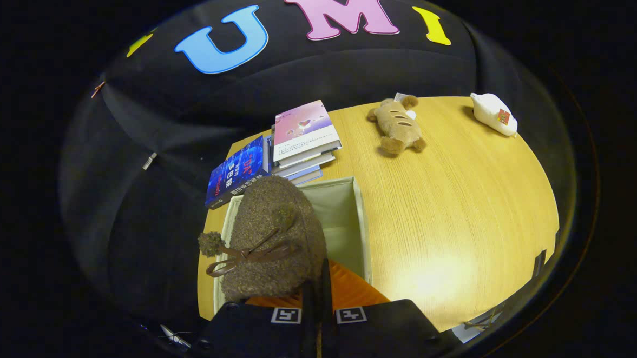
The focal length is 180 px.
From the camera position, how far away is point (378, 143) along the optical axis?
0.473 m

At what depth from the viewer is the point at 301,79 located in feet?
1.842

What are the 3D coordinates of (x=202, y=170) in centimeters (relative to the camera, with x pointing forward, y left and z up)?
(85.0, 65.1, 6.7)

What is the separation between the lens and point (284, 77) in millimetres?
547

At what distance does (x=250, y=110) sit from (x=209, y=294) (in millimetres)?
793

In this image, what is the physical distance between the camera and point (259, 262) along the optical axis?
0.103 meters

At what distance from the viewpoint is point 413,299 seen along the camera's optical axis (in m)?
0.210

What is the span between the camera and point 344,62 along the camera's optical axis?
510 millimetres

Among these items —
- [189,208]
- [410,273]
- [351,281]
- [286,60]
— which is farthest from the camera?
[189,208]

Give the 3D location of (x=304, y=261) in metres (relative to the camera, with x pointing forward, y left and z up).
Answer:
(0.110, 0.009, -0.065)

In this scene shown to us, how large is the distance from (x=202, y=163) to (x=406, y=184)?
97.1cm

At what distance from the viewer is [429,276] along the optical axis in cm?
22.7

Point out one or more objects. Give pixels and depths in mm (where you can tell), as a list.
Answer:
- white pouch (492, 114)
- open storage box (360, 221)
- fuzzy brown shoe (270, 238): 119 mm
- plush toy (398, 124): 400 mm

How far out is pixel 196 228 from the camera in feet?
2.541

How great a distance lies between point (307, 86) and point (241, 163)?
408 mm

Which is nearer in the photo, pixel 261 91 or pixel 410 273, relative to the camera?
pixel 410 273

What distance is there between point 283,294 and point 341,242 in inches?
10.31

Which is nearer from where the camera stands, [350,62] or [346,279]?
[346,279]
